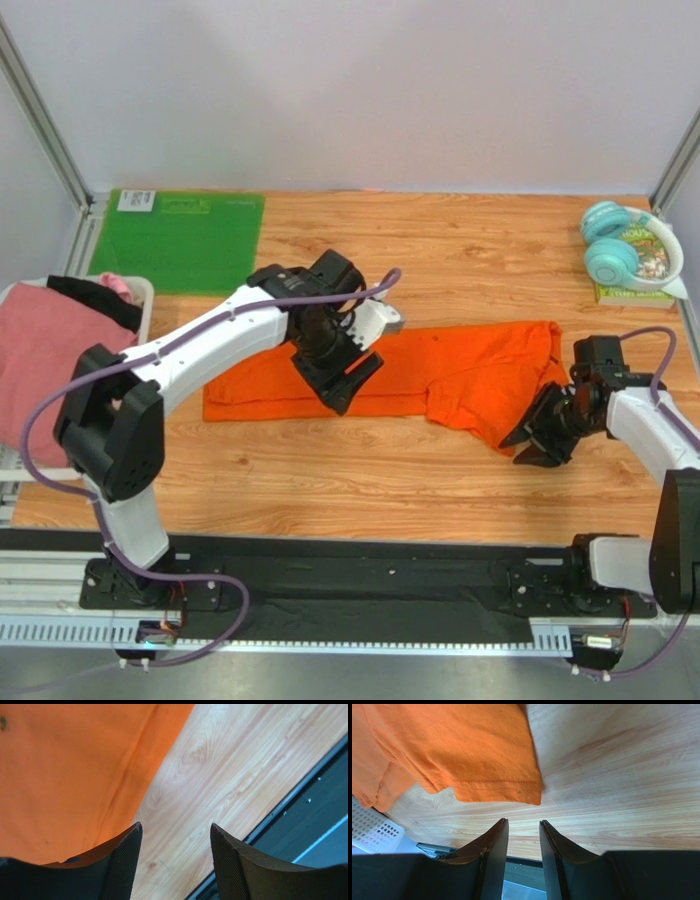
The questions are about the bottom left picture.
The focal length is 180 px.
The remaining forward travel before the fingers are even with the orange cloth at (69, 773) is 69 mm.
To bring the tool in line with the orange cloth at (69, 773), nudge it left.
